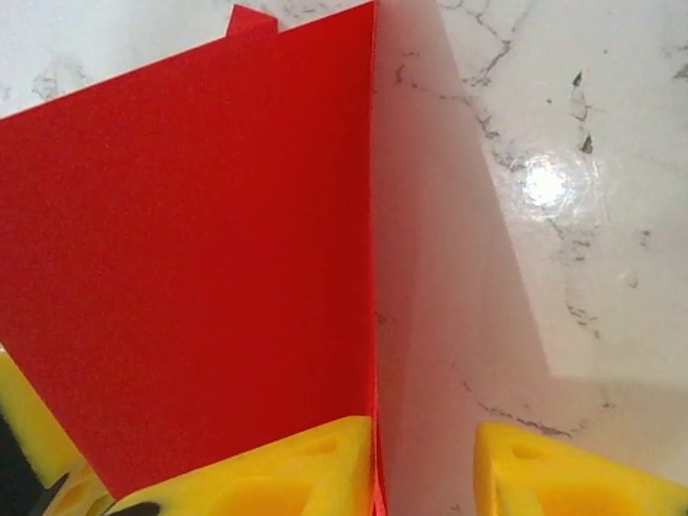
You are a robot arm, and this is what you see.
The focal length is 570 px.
Straight-line distance, gripper fingertips to the red paper @ 178,283, in cm? A rough figure will do. Return JSON. -> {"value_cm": 7}
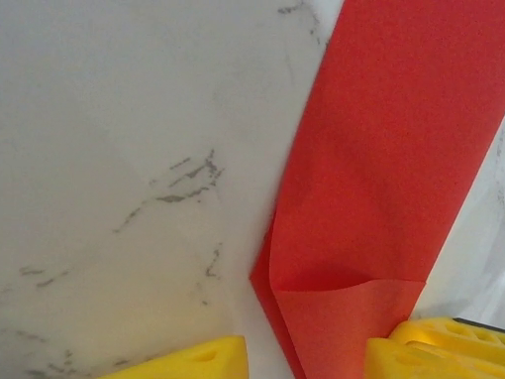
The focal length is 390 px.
Straight-line distance, gripper fingertips to the paper @ 404,150, in cm? A rough figure will do. Return JSON. -> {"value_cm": 7}
